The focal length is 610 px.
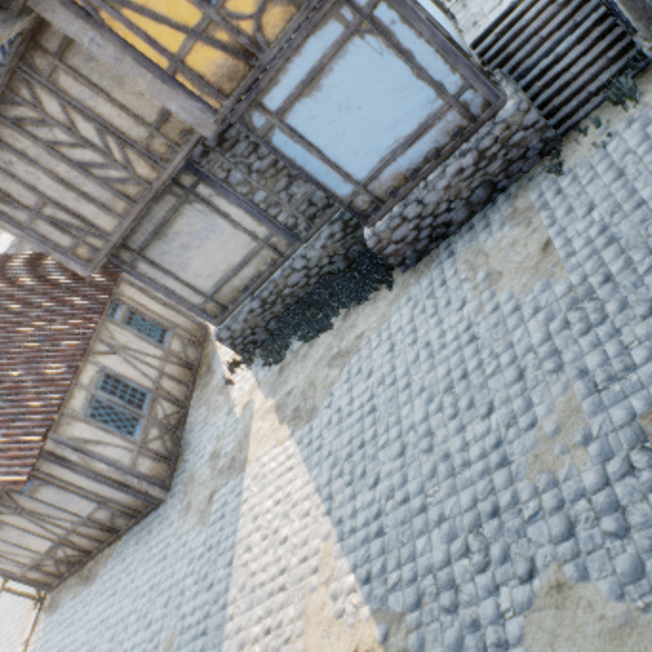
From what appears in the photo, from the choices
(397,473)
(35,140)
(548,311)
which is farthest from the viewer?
(35,140)

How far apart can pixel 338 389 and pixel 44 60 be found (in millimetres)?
7161

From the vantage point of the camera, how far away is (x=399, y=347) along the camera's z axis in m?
9.74

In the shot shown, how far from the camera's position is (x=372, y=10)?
803 centimetres

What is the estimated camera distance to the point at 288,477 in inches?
409

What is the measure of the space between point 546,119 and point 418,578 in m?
6.88

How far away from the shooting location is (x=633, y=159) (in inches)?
303

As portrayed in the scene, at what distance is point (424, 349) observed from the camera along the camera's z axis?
920cm

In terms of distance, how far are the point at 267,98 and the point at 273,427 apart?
19.7ft

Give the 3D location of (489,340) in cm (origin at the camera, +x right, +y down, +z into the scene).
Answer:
(219, 17, 817)

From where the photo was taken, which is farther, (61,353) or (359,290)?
(61,353)

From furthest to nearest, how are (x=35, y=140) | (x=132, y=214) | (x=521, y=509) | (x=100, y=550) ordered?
(x=100, y=550) → (x=132, y=214) → (x=35, y=140) → (x=521, y=509)

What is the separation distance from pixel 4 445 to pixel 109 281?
532 centimetres

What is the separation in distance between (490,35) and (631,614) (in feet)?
28.1

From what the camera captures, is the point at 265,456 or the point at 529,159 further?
the point at 265,456

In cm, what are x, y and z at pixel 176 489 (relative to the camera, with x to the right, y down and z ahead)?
(-331, 358, 1386)

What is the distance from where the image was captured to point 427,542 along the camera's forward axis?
7.28 meters

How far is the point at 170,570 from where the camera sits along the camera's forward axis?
1206cm

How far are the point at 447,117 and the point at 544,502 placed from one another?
5702mm

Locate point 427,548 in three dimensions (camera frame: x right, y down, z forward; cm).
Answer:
(119, 255, 724)

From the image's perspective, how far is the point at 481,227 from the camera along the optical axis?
9.62 m

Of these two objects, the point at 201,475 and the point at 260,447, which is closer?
the point at 260,447

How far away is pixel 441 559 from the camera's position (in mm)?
6999
